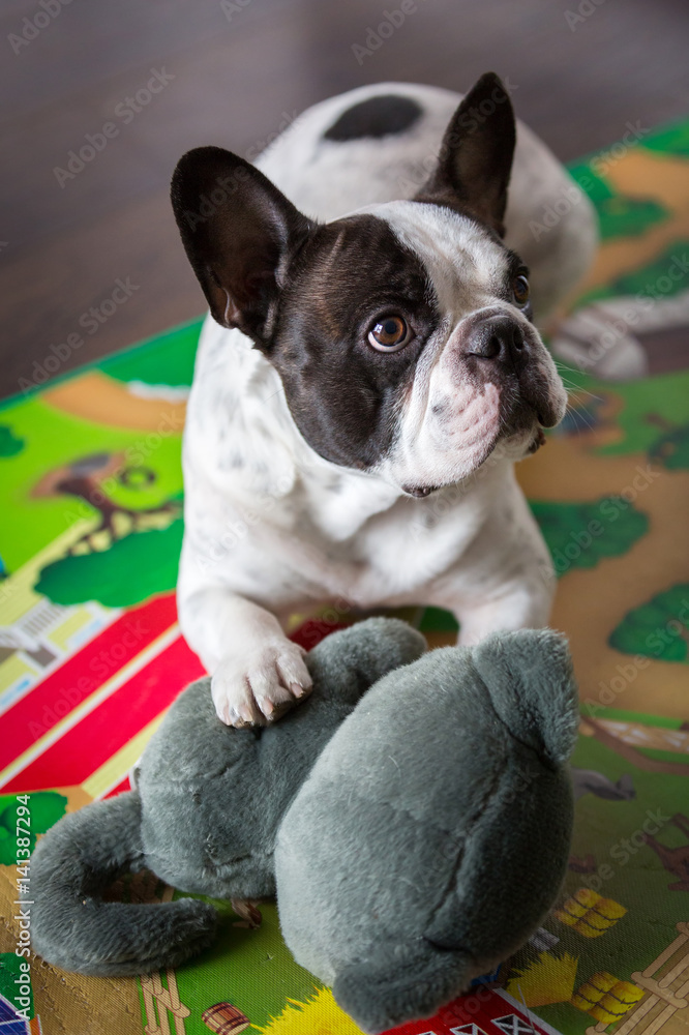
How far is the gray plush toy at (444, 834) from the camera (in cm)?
91.5
